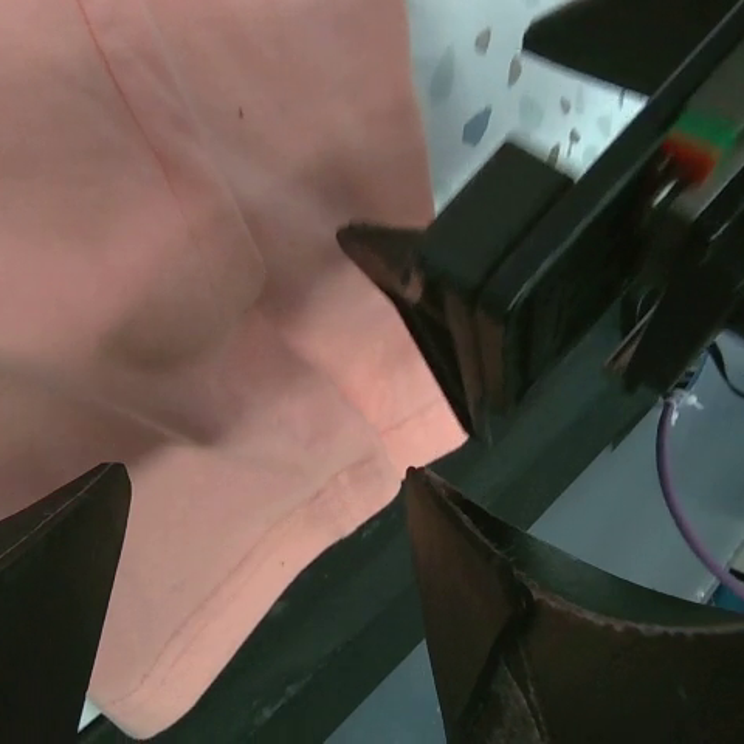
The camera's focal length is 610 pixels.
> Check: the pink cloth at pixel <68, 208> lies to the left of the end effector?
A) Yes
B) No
A) Yes
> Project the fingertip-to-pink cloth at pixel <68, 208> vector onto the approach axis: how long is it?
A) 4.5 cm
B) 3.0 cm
A) 4.5 cm
